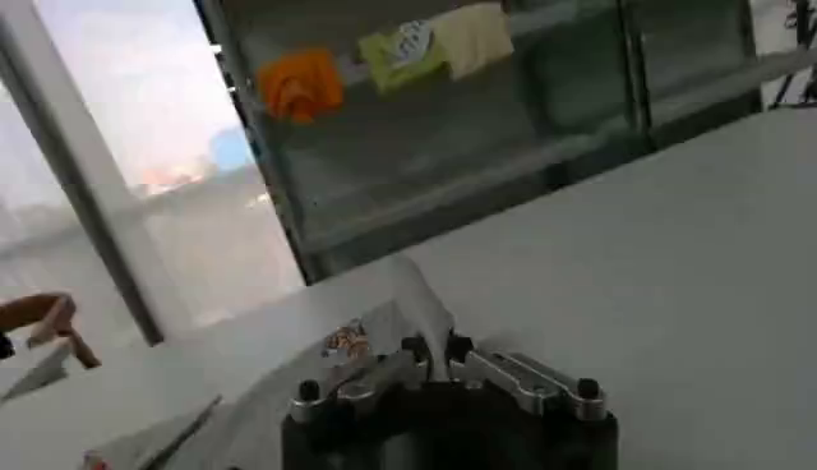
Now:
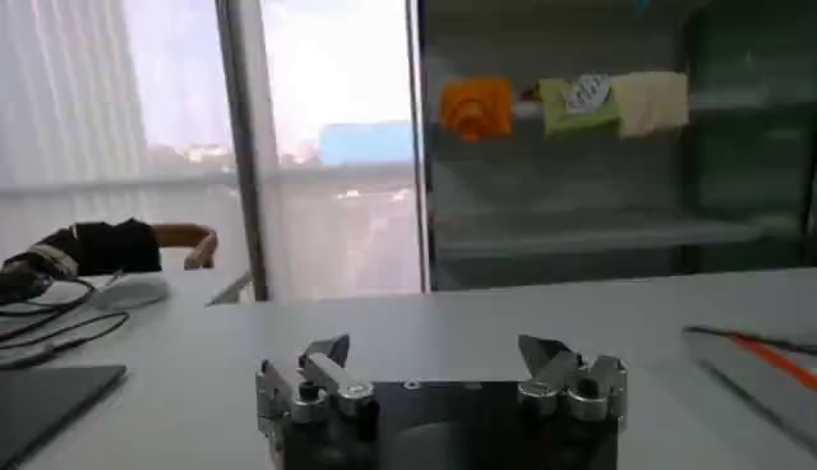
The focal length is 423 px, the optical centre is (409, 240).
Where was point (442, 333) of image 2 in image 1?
[249, 359]
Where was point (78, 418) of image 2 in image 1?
out of view
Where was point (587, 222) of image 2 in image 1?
[455, 171]
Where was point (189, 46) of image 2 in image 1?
out of view
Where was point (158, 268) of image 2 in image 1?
[11, 353]
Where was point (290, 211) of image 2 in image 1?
[157, 243]
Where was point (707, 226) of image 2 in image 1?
[562, 144]
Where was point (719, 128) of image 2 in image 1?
[550, 47]
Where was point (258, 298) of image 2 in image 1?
[153, 345]
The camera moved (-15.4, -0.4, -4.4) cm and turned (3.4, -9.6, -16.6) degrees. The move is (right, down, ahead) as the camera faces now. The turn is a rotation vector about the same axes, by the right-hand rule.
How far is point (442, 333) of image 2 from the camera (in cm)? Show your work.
Same point in image 1: (249, 359)
Lens distortion: small
With the camera's turn undone = (249, 359) rotated by (-3.4, 9.6, 16.6) degrees = (294, 340)
Shift in x = 294 − 442 = -148 px
Pixels from centre = 294 − 409 = -115 px
Depth = (focal length × move right − pixels from centre × move ahead) ÷ shift = (423 × (-15.4) − (-115) × (-4.4)) ÷ (-148) = (-6514.2 − 506) ÷ (-148) = -7020.2 ÷ (-148) = 47.4 cm
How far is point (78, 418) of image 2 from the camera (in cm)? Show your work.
Same point in image 1: out of view, so can't triangulate
Depth ≈ 34.9 cm
